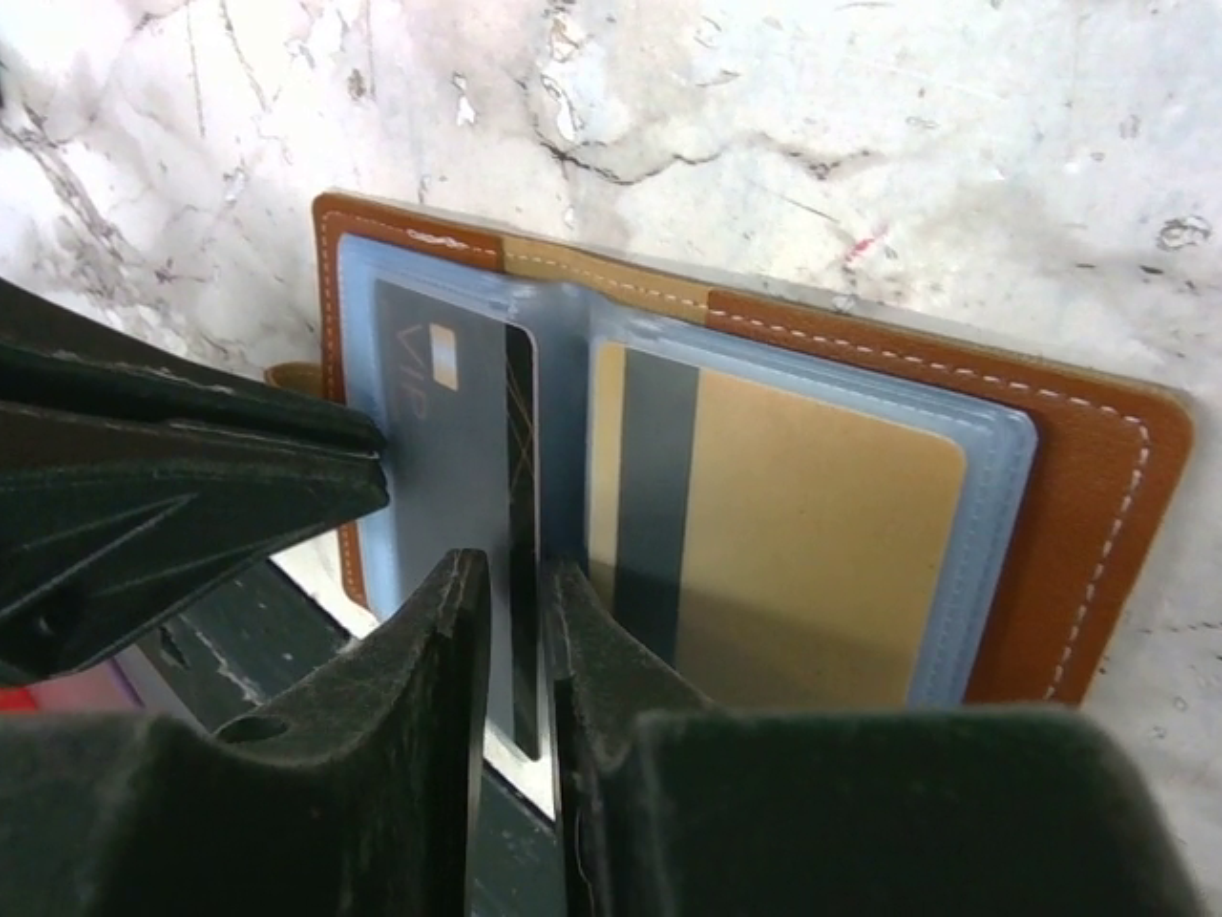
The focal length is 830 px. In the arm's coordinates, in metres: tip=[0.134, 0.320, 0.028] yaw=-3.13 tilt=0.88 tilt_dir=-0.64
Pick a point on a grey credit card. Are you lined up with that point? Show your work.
Grey credit card: pixel (457, 358)
Where the gripper would land if lowered vertically: (532, 559)
Gap right in the picture ~ -0.019 m
Gap up in the picture ~ 0.034 m
Picture right, in the arm's axes = (cos(yaw), sin(yaw)) = (cos(-3.13), sin(-3.13)) = (-1.000, -0.012)
Picture up, in the arm's axes = (-sin(yaw), cos(yaw)) = (0.012, -1.000)
Move = gap right * picture right + gap up * picture up = -0.019 * (-1.000, -0.012) + 0.034 * (0.012, -1.000) = (0.019, -0.034) m
New position = tip + move = (0.134, 0.320) + (0.019, -0.034) = (0.153, 0.286) m
Length of the move = sqrt(0.019**2 + (-0.034)**2) = 0.039 m
Lined up (within 0.02 m)? 0.039 >= 0.02, so no
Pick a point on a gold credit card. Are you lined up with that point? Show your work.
Gold credit card: pixel (772, 497)
Where the gripper would land if lowered vertically: (532, 559)
Gap right in the picture ~ 0.045 m
Gap up in the picture ~ 0.024 m
Picture right, in the arm's axes = (cos(yaw), sin(yaw)) = (cos(-3.13), sin(-3.13)) = (-1.000, -0.012)
Picture up, in the arm's axes = (-sin(yaw), cos(yaw)) = (0.012, -1.000)
Move = gap right * picture right + gap up * picture up = 0.045 * (-1.000, -0.012) + 0.024 * (0.012, -1.000) = (-0.045, -0.025) m
New position = tip + move = (0.134, 0.320) + (-0.045, -0.025) = (0.089, 0.295) m
Length of the move = sqrt((-0.045)**2 + (-0.025)**2) = 0.051 m
Lined up (within 0.02 m)? 0.051 >= 0.02, so no
